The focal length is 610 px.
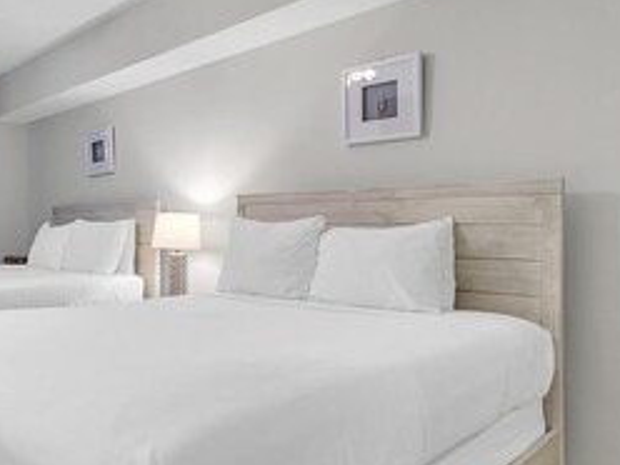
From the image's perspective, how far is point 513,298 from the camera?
2662 mm

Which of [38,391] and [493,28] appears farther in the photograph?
[493,28]

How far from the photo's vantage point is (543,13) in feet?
9.23

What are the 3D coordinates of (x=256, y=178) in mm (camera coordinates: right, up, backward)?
(-356, 304, -3695)

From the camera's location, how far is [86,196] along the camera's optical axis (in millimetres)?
4949

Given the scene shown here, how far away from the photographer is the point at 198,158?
4.03 m

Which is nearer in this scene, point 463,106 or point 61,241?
point 463,106

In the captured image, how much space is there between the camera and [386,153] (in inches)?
125

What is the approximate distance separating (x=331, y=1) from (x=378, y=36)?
295 mm

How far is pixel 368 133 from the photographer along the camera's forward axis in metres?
3.19

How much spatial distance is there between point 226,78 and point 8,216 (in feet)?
9.71

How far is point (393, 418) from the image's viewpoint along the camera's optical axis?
4.72 feet

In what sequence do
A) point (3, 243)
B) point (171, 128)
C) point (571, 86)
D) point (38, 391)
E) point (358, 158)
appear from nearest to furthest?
1. point (38, 391)
2. point (571, 86)
3. point (358, 158)
4. point (171, 128)
5. point (3, 243)

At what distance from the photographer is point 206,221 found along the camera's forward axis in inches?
155

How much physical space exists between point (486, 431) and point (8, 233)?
492 centimetres

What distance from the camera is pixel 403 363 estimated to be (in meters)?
1.61

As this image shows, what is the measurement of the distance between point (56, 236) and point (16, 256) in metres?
1.38

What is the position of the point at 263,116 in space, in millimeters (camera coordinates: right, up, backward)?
(-313, 656, -3673)

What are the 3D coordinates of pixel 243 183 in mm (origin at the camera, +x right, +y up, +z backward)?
(-436, 283, -3761)

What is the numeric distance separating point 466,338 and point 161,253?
2.61m

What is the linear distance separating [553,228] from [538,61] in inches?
26.9

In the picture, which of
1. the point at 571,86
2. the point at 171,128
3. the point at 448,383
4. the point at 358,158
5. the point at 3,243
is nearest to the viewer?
the point at 448,383
